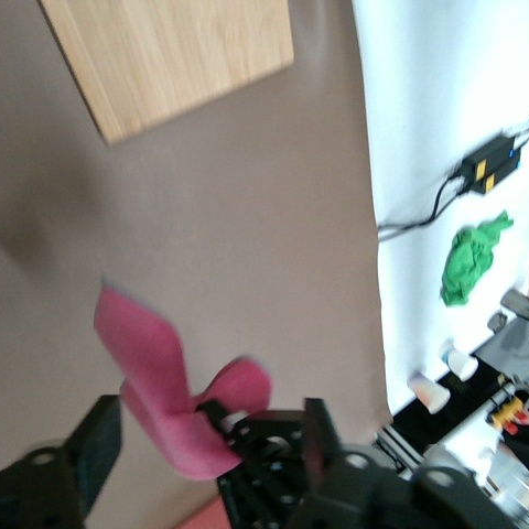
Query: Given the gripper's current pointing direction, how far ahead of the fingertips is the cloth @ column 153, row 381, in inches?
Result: Roughly 2.3 inches.
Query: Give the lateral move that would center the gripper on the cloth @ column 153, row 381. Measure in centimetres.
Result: From here, 3.5 centimetres to the left.
